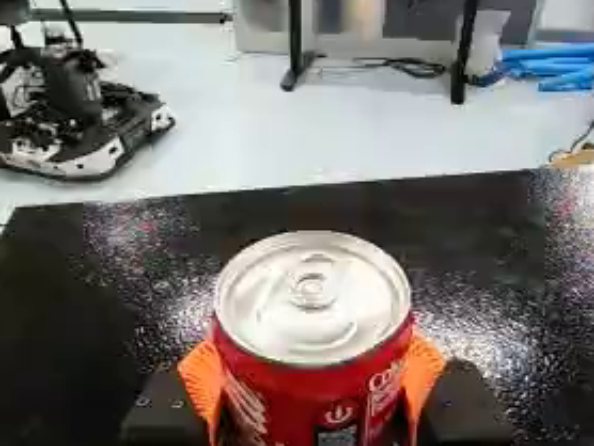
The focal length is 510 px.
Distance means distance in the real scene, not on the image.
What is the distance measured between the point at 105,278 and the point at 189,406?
19.1cm

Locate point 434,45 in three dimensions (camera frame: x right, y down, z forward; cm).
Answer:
(77.0, -98.0, 290.7)

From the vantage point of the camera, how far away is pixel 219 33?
3.551 meters

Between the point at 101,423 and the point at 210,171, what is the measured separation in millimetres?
1827

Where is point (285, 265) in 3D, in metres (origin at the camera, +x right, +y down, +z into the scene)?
(-0.003, 0.013, 0.152)

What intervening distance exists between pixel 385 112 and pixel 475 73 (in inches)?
24.49

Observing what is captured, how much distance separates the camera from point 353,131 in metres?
2.317

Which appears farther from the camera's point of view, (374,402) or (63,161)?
(63,161)

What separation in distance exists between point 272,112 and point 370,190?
7.131 feet

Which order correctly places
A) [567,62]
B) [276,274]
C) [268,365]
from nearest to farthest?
[268,365] < [276,274] < [567,62]

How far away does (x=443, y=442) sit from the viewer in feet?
0.412

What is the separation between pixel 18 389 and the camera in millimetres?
244

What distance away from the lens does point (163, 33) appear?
355.7cm

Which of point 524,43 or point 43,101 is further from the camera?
point 524,43

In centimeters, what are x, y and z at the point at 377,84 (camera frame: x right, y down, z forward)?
(43.0, -73.4, 278.4)

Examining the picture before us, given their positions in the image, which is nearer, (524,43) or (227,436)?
(227,436)

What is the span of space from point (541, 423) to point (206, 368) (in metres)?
0.158

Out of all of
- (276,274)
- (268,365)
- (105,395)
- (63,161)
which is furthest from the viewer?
(63,161)

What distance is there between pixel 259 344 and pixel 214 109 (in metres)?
2.483

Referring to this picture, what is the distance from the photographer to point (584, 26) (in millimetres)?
2816

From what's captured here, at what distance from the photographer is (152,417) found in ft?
0.446

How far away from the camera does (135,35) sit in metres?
3.558

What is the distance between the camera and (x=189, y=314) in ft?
0.931
